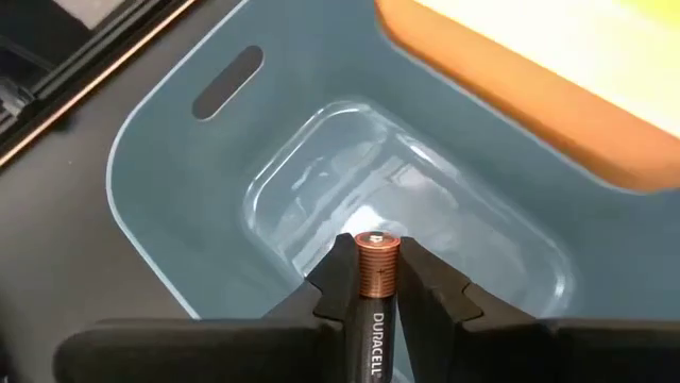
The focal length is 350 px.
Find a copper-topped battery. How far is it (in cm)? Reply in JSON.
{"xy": [374, 279], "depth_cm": 10.0}
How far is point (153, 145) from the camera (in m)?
0.212
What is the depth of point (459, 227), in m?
0.273
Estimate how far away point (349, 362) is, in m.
0.073
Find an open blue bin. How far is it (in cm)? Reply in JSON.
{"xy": [171, 214], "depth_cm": 22.2}
